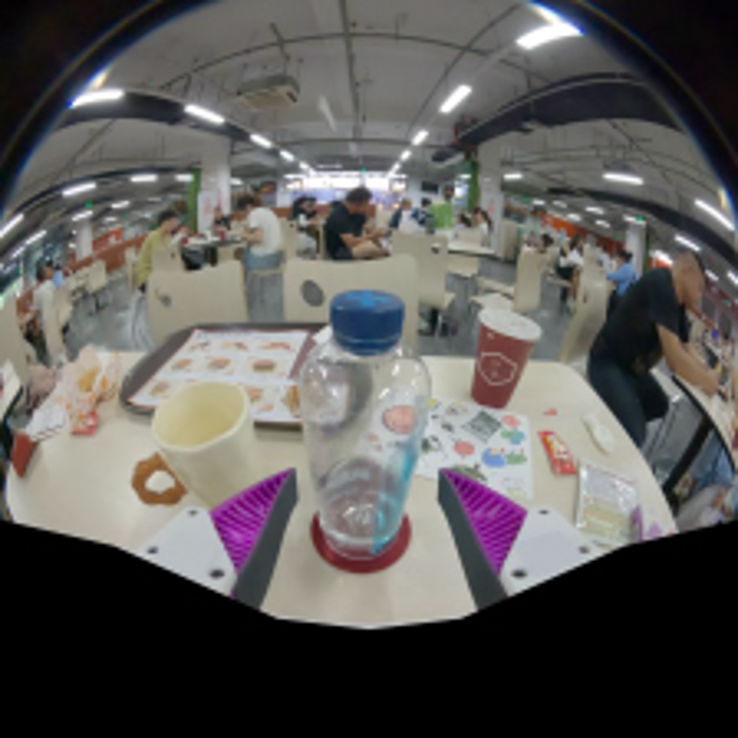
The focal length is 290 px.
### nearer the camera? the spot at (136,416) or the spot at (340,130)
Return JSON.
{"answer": "spot at (136,416)"}

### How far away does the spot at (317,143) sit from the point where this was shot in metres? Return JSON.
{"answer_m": 5.68}

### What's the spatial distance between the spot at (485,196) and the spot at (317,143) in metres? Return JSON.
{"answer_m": 4.46}

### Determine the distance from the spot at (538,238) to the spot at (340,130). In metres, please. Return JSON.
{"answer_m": 5.29}

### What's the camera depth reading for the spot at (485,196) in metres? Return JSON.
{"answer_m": 5.38}

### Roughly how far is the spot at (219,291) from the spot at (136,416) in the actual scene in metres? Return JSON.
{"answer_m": 0.46}

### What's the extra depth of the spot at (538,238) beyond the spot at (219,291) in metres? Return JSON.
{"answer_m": 4.69}

